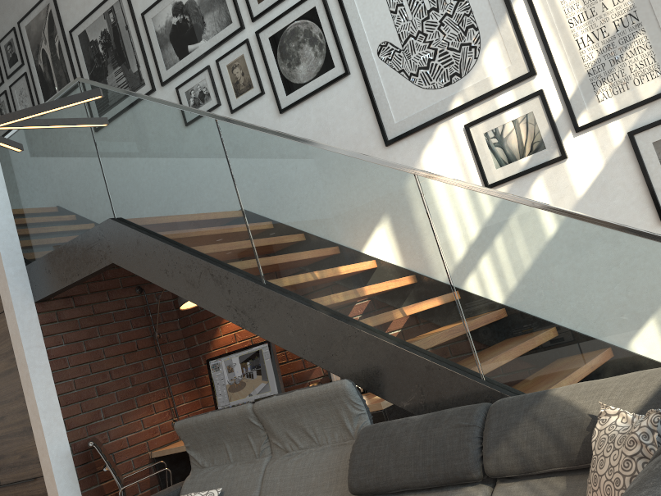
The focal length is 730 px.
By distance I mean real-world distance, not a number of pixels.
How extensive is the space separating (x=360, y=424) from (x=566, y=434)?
1066mm

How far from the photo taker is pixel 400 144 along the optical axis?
4574 mm

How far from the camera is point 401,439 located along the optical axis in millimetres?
2995

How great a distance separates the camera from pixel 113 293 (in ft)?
18.4

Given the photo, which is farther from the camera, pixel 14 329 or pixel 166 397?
pixel 166 397

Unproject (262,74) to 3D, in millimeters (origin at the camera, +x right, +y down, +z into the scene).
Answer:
(-488, -1255, 5204)

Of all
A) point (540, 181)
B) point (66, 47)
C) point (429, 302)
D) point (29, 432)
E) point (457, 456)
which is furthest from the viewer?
point (66, 47)

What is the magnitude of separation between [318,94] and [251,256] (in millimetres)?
1563

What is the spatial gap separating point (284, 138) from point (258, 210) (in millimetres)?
406

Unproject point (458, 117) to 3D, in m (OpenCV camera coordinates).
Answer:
(0.76, -0.78, 4.32)

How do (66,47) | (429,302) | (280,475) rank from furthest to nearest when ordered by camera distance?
(66,47), (280,475), (429,302)

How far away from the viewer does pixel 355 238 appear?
3437mm

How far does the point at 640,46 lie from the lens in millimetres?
3668

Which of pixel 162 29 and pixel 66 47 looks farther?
pixel 66 47

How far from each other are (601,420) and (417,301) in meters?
1.07

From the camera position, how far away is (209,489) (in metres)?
3.81

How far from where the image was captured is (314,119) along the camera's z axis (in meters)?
4.96

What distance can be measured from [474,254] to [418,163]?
5.04ft

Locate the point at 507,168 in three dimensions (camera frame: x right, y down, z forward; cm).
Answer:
(101, -45, 416)

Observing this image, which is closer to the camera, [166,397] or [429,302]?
[429,302]

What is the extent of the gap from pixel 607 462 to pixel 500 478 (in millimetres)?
595

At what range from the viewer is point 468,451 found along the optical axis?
274 cm

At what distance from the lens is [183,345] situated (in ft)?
19.5
